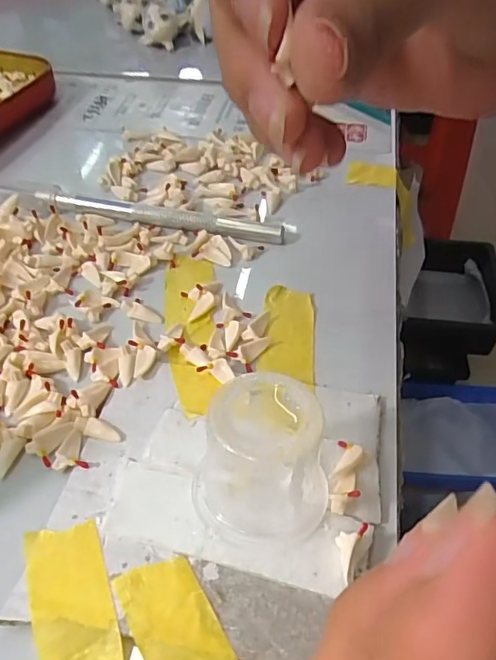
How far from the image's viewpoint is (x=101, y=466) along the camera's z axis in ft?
0.51

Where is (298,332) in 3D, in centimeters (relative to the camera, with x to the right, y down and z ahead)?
(1.9, 0.3, 20.4)

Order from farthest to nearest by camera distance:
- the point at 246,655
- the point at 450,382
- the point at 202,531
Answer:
the point at 450,382 > the point at 202,531 > the point at 246,655

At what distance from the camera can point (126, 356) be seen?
0.18 meters

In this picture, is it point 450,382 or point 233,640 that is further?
point 450,382

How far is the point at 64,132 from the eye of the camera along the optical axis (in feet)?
1.07

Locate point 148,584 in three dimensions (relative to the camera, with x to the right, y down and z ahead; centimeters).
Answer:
(-2.6, 6.6, 12.4)

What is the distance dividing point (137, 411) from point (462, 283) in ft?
4.15

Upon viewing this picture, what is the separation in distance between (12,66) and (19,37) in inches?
9.13

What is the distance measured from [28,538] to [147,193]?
184 millimetres

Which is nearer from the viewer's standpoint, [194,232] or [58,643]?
[58,643]

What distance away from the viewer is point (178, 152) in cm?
29.8

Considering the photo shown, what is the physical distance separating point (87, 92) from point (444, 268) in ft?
3.61

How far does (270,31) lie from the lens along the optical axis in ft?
0.42

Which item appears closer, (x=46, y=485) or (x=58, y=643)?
(x=58, y=643)

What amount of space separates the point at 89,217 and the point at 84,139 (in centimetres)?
8.8

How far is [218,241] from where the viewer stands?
23.7cm

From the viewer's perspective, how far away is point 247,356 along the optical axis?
18.8 cm

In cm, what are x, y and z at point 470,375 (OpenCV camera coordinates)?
(46.9, 10.7, 111.2)

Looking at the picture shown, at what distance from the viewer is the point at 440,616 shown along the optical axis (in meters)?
0.06

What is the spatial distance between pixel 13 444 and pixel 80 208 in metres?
0.13

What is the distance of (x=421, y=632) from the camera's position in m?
0.06

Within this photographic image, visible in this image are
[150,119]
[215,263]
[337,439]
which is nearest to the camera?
[337,439]
